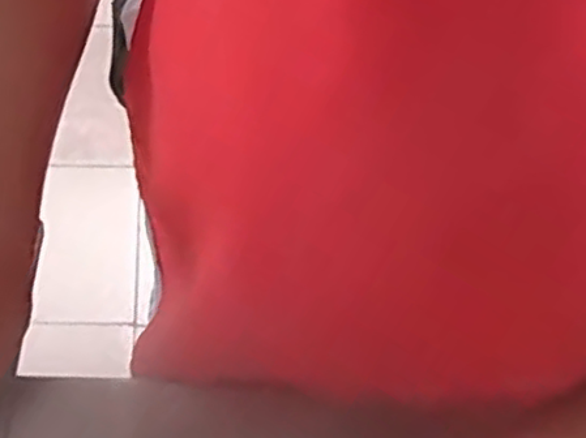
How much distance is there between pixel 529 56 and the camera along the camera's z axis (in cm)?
22.3

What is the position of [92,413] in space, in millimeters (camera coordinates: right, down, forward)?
(-140, 136, 567)

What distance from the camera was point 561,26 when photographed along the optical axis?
0.211 m

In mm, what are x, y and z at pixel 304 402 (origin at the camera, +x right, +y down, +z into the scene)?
(8, 126, 573)

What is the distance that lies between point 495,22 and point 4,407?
17.72 inches

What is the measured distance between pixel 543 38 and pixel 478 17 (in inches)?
0.65

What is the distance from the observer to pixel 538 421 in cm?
44.3

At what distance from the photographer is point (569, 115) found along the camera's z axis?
0.233 metres

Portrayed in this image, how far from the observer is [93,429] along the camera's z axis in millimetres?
565

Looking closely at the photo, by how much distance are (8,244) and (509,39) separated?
35.4cm

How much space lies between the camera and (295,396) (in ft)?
1.884

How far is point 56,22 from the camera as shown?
449 millimetres

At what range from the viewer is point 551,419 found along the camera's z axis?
0.440 m

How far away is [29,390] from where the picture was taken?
55.9cm

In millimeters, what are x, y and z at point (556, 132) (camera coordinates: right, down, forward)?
(71, -23, 240)
